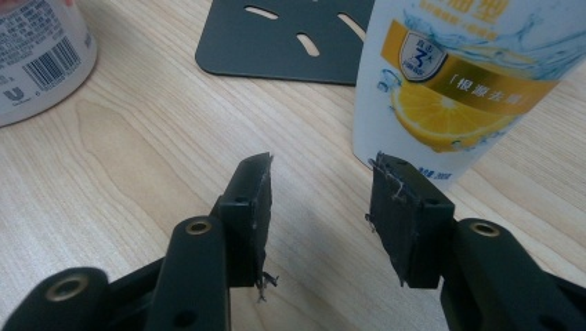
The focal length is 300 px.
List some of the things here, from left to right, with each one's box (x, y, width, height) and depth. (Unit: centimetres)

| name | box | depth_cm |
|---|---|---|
| white plastic container | [0, 0, 97, 127] | 13.3 |
| black slotted plate | [195, 0, 178, 86] | 18.4 |
| white plastic container | [354, 0, 232, 189] | 9.0 |

